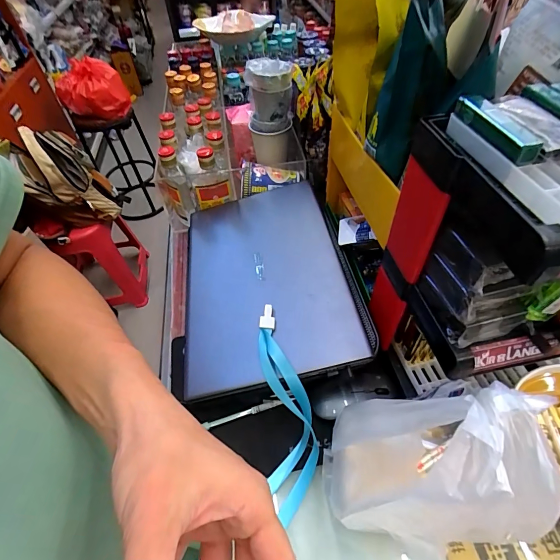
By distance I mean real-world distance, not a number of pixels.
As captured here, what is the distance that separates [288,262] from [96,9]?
2594 millimetres

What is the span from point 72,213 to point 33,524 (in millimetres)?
1306

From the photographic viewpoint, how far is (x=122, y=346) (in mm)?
245

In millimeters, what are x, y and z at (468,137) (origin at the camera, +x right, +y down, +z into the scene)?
(136, -103, 246)

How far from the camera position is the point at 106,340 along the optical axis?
0.807 ft

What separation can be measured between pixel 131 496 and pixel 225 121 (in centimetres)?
68.4

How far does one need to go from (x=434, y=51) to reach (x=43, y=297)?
15.73 inches

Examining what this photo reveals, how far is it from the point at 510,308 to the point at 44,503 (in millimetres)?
364

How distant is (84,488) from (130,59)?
274.5cm

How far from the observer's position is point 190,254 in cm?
57.7

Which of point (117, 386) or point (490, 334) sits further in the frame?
point (490, 334)

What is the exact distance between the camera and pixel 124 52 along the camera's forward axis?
2.223m

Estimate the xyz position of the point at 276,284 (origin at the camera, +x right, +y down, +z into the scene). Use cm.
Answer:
(-0.5, 0.6, 49.4)

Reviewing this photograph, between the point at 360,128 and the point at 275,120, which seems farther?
the point at 275,120

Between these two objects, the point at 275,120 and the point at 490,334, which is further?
the point at 275,120

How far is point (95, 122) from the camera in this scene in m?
1.476

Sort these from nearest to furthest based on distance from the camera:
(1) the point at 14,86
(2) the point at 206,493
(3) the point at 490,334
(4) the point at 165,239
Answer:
(2) the point at 206,493 → (3) the point at 490,334 → (1) the point at 14,86 → (4) the point at 165,239

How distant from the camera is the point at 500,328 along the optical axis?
291mm

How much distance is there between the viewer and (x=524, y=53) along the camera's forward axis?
0.339 m

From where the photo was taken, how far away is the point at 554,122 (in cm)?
22.5

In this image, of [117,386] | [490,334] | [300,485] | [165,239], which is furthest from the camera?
[165,239]

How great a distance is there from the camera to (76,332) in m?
0.255

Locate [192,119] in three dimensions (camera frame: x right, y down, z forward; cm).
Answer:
(-16.8, -30.7, 65.0)
